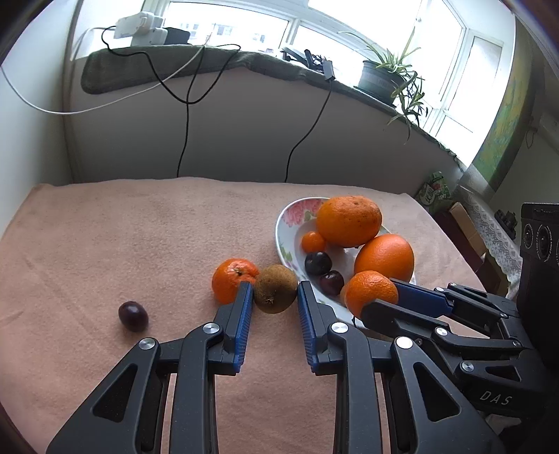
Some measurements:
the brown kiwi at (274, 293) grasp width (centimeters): 2.4
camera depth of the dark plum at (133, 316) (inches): 4.8
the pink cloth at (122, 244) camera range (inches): 6.9
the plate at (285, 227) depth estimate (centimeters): 22.0
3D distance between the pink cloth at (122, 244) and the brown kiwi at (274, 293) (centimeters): 16.4
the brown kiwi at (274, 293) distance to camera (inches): 4.6
